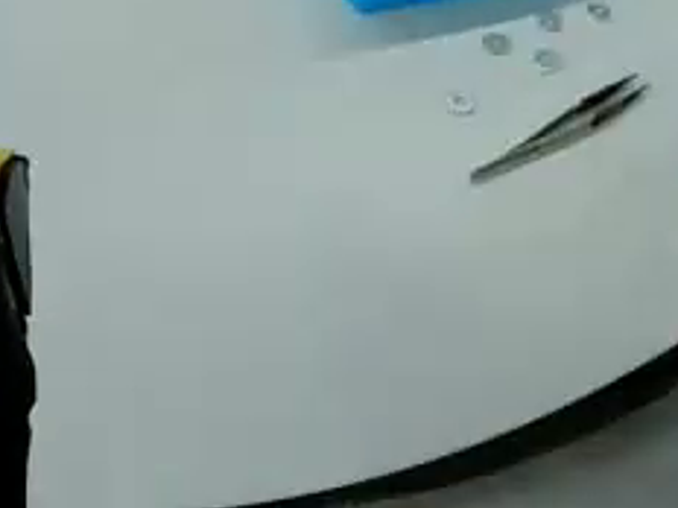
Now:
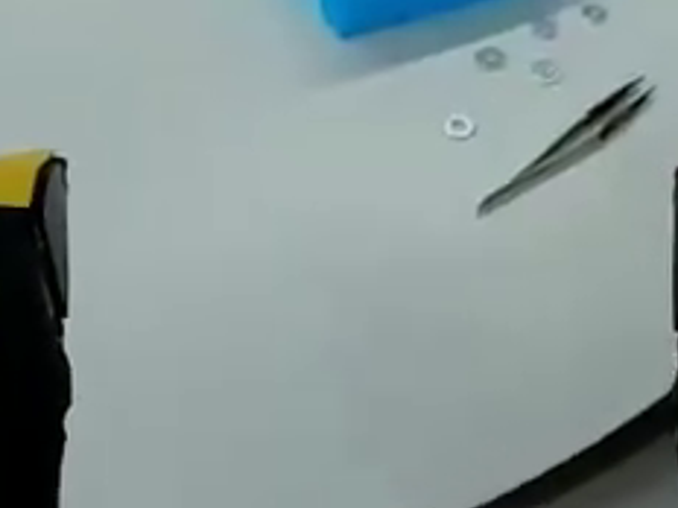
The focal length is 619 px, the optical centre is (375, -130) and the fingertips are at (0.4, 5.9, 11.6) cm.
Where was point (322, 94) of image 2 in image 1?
[335, 66]
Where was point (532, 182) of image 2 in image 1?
[522, 160]
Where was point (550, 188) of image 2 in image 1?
[540, 167]
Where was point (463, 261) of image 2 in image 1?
[452, 229]
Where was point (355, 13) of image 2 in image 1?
out of view
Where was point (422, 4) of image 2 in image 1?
out of view
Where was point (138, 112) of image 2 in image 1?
[156, 72]
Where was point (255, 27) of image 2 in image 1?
out of view
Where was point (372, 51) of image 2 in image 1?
[388, 27]
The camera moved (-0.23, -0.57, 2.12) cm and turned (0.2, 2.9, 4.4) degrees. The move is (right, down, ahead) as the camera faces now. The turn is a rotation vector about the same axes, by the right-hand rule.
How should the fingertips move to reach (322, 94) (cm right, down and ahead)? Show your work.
In image 1: (335, 66)
Lens distortion: too large to triangulate
Estimated depth: about 30.8 cm
Right of the camera: about -2.7 cm
Down from the camera: about 11.7 cm
Offset = (right, down, depth) - fingertips = (-2.7, 11.7, 30.8) - (0.4, 5.9, 11.6) = (-3.1, 5.8, 19.2) cm
Between the fingers? no
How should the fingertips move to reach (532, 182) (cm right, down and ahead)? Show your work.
In image 1: (522, 160)
Lens distortion: too large to triangulate
Estimated depth: about 26.0 cm
Right of the camera: about 7.4 cm
Down from the camera: about 14.8 cm
Offset = (right, down, depth) - fingertips = (7.4, 14.8, 26.0) - (0.4, 5.9, 11.6) = (7.0, 8.9, 14.4) cm
Between the fingers? no
